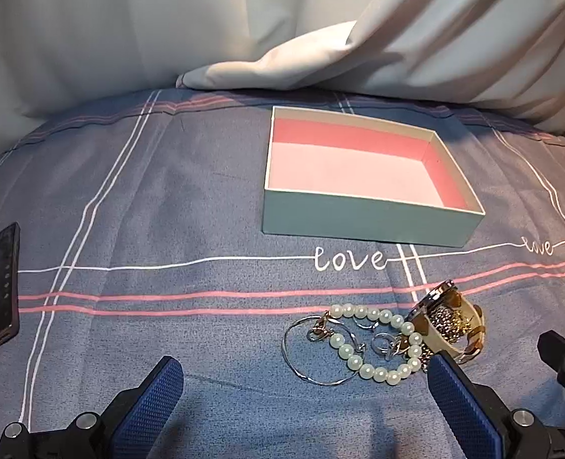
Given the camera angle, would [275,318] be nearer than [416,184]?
Yes

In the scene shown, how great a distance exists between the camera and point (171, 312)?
0.663ft

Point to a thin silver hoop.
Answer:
(301, 367)

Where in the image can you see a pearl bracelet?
(371, 372)

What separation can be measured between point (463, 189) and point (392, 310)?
15.4 centimetres

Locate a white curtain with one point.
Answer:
(286, 32)

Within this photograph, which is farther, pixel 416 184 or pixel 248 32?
pixel 248 32

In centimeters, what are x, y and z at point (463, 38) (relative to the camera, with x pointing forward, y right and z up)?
(33.0, 25.3, 29.4)

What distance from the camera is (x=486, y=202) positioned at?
1.029 feet

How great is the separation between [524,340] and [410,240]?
0.140m

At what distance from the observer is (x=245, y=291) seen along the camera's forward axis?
0.217m

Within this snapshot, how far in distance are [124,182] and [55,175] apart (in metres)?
0.131

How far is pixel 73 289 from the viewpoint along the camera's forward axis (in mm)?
212

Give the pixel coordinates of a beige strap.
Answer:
(474,311)

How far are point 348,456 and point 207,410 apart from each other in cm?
8.6

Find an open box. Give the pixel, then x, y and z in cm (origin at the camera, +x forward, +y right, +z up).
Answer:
(356, 219), at (24.5, 6.0, 0.9)

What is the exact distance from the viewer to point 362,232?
0.837ft

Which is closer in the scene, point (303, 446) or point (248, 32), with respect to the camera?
point (303, 446)

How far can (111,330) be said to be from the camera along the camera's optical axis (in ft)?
0.619

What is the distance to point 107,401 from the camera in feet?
0.495

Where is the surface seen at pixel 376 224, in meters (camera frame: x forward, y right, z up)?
(0.248, 0.078, 0.005)

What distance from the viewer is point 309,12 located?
362mm
